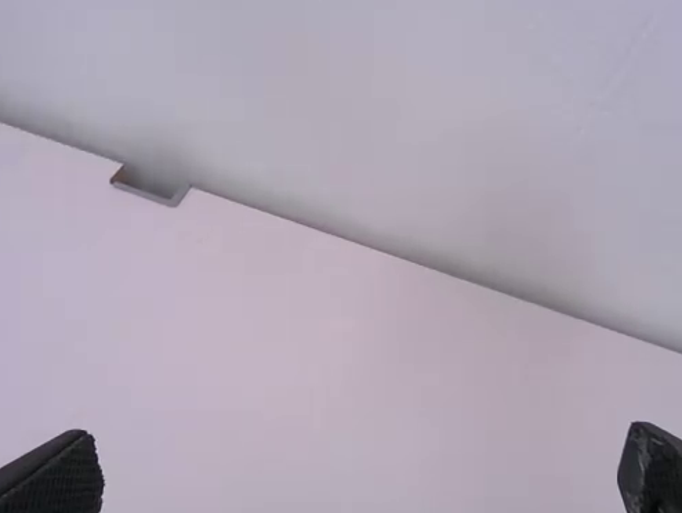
The point at (149,185) and the wall at (463,87) sit about 30.9 cm from each other.
The wall at (463,87) lies at roughly 39.3 cm from the camera.
Measured from the camera, the closer of the point at (37,262) and the point at (537,8) is the point at (537,8).
The depth of the point at (246,416) is 36.9 cm.
